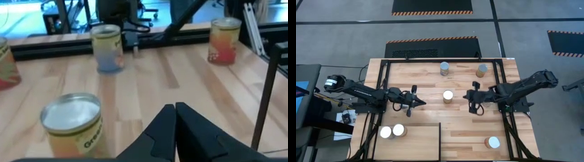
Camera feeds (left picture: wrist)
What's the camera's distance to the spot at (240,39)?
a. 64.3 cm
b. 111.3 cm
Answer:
a
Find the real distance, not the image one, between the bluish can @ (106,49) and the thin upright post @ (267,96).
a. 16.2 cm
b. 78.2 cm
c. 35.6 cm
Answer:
c
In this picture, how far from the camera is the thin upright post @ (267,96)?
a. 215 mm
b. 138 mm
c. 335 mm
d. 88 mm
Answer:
a
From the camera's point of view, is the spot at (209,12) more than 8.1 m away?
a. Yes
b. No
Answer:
b
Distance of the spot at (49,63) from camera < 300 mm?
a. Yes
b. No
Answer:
b
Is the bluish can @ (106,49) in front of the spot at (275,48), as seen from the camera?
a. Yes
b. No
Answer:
b
